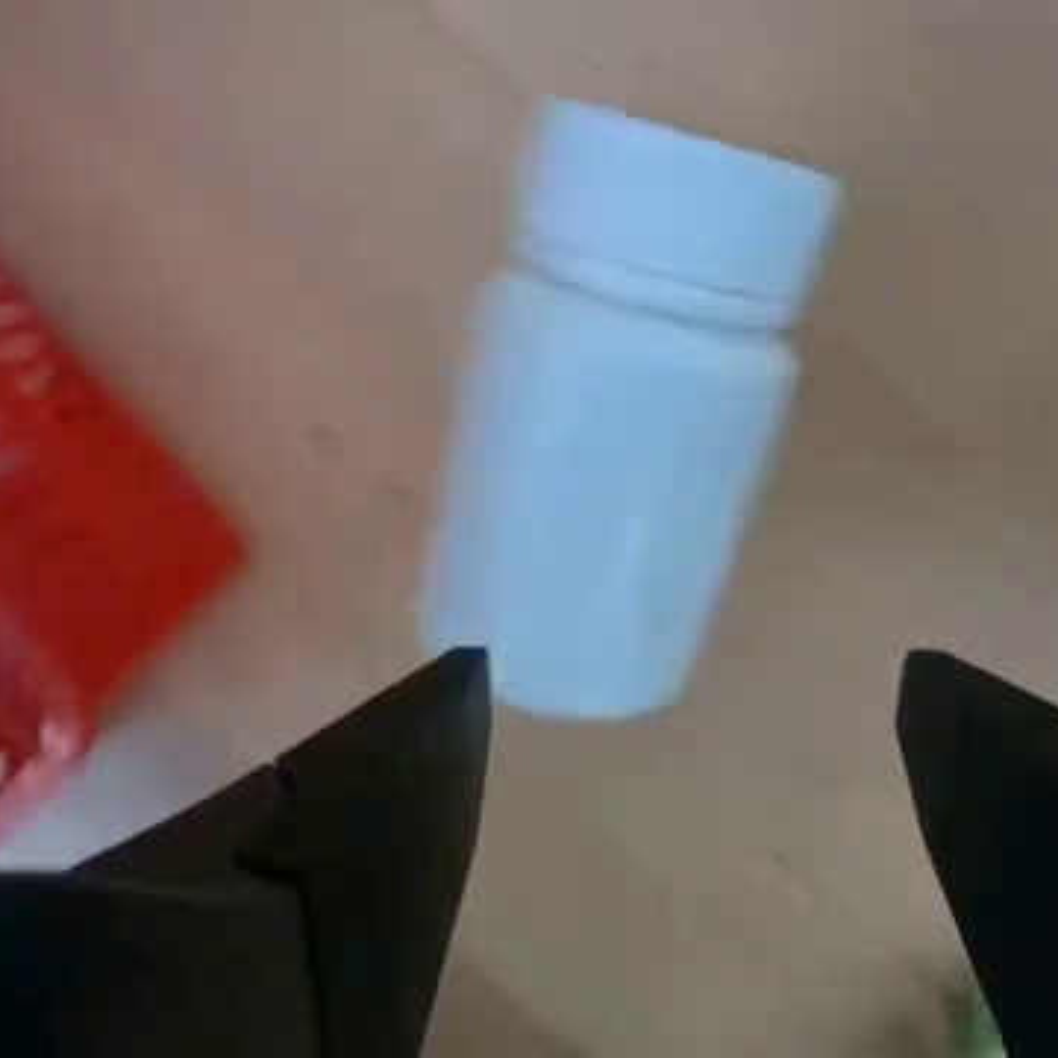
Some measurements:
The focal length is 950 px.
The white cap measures 17 mm across.
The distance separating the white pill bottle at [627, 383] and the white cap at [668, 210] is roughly 20 mm.
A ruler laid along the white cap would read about 37 mm.
